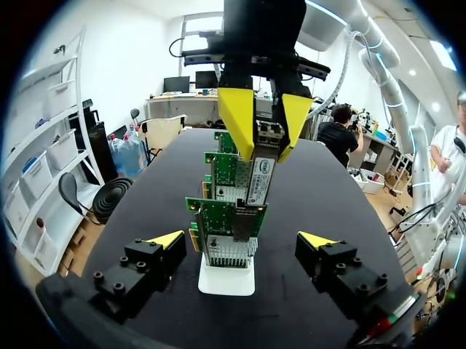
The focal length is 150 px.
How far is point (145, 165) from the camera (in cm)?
164.6
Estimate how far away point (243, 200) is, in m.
0.112
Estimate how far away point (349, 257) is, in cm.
6.1
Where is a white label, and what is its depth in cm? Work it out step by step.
Position in the image: (263, 170)
Opposite edges: (251, 179), (269, 184)
Span in the image = sqrt((269 - 251)^2 + (184 - 179)^2) = 19 px
Real span: about 1.2 cm
Depth = focal length * real span / span in the image = 150 * 1.2 / 19 = 9.5 cm
